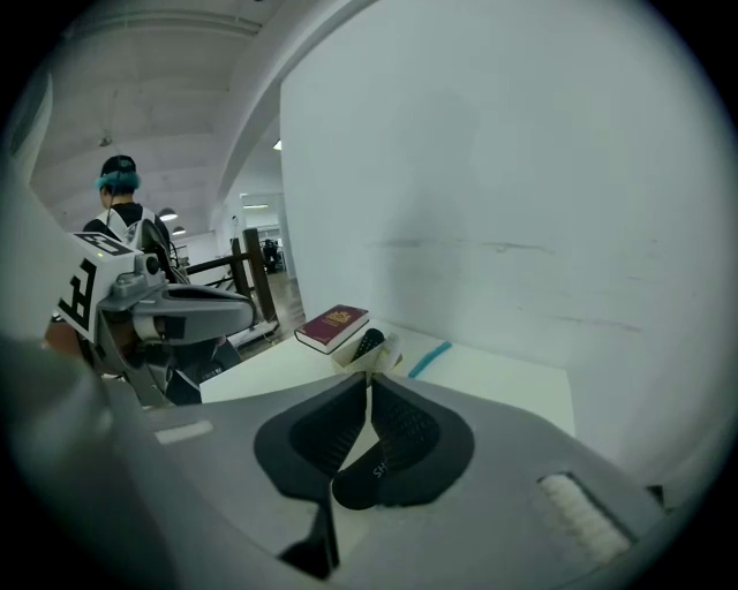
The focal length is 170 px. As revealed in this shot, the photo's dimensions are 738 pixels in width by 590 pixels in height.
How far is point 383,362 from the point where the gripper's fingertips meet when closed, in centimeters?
22.3

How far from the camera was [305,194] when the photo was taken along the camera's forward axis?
28.54 inches

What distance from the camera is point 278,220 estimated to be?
3.782m

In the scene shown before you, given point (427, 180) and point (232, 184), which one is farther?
point (232, 184)

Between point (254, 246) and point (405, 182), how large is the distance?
74.97 inches

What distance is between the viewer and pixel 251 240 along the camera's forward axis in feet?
5.511

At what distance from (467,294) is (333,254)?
0.530m

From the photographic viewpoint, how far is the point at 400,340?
1.037ft

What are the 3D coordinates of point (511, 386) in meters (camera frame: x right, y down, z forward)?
(0.311, 0.208, 0.292)

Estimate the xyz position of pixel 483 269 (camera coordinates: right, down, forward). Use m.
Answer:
(0.273, -0.056, 0.373)

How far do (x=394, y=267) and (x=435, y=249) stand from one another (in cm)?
14.3

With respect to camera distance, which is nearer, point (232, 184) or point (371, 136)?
point (371, 136)

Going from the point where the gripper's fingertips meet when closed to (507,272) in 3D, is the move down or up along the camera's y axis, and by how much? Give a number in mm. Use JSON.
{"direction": "up", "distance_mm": 98}

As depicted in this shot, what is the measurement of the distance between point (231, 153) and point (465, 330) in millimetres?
2422

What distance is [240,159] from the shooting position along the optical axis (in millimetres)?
1395

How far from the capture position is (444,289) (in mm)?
455

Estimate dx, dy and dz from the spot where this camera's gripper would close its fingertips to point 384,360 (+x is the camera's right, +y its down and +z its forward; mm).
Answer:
(34, 74, 206)

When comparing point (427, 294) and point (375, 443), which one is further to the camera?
point (427, 294)

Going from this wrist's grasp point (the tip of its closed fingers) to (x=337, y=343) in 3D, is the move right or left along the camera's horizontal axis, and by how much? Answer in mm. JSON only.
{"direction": "left", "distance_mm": 91}

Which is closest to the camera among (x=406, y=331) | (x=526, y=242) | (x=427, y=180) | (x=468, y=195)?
(x=526, y=242)

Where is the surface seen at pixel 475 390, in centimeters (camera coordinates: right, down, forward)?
(22.8, 21.1, 31.2)

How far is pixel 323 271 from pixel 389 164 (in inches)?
20.83

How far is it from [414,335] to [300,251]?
71.9cm

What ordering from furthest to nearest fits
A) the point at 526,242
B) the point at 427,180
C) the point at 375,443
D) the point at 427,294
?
the point at 427,294, the point at 427,180, the point at 526,242, the point at 375,443

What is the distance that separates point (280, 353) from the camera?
0.496m

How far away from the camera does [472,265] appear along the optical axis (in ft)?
1.276

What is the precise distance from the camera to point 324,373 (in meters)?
0.412
